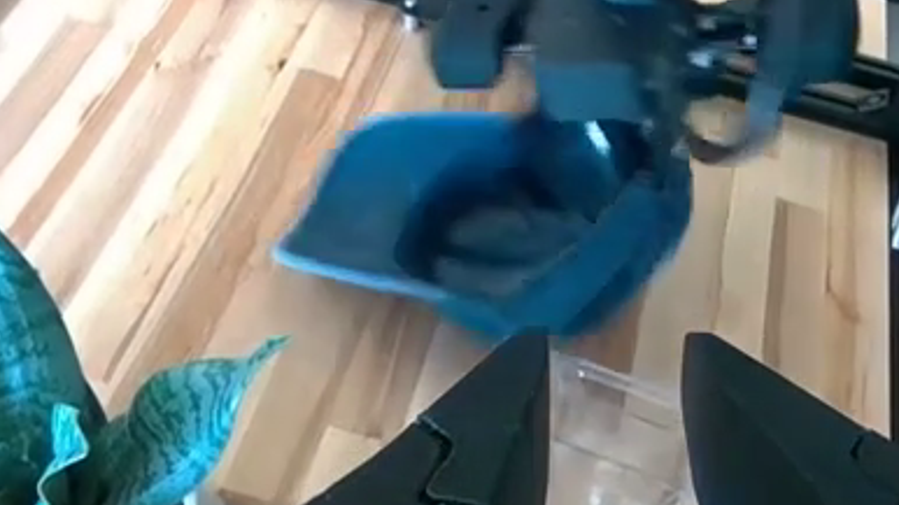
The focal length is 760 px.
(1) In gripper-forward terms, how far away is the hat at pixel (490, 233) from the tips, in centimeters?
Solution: 37.2
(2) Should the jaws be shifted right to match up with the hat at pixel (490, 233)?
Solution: No.
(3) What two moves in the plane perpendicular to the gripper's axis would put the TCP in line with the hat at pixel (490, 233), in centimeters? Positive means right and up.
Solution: -6.0, -11.1
